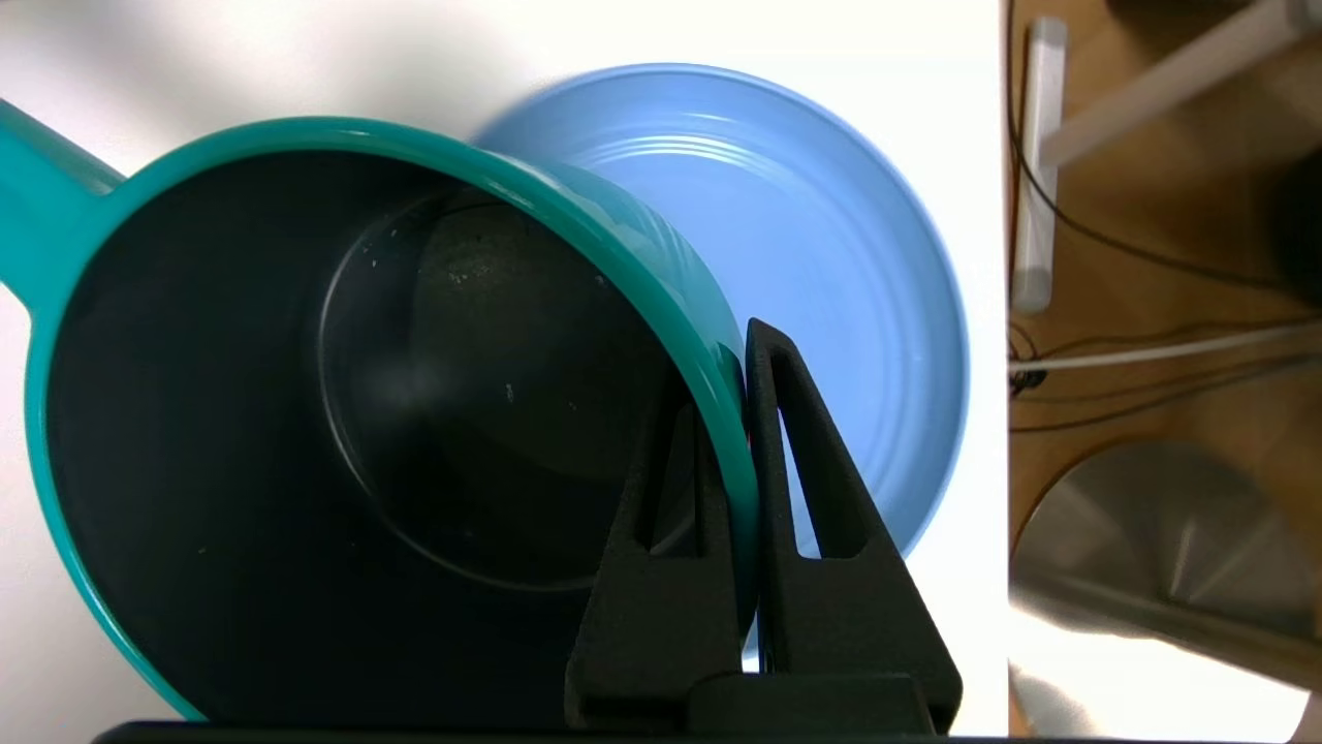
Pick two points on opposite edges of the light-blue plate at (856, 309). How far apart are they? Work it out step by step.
True span: about 17.9 cm
Opposite edges: (599, 72), (964, 420)
Apparent span = sqrt((964 - 599)^2 + (420 - 72)^2) = 504 px
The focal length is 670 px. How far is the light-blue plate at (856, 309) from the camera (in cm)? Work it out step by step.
Distance = focal length * true span / apparent span = 670 * 17.9 / 504 = 23.8 cm
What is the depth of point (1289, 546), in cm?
110.7
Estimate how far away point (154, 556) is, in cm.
8.8
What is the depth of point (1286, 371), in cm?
115.5
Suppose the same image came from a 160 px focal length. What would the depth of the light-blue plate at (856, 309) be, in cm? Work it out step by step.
Distance = focal length * true span / apparent span = 160 * 17.9 / 504 = 5.7 cm
